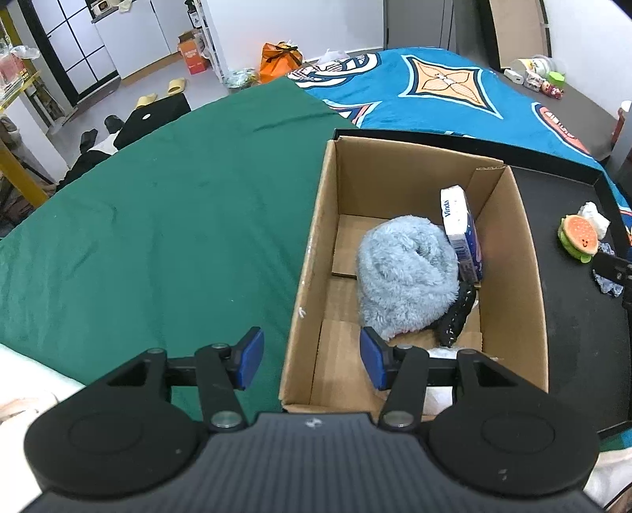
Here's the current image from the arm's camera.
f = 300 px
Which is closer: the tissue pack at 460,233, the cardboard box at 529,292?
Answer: The cardboard box.
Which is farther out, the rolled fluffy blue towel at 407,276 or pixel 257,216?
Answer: Pixel 257,216.
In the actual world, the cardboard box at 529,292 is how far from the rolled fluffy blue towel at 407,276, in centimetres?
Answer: 9.2 centimetres.
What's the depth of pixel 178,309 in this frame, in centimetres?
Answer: 29.3 centimetres.
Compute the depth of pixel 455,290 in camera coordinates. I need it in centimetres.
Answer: 19.5 centimetres.
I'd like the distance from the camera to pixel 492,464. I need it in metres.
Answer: 0.039 metres.
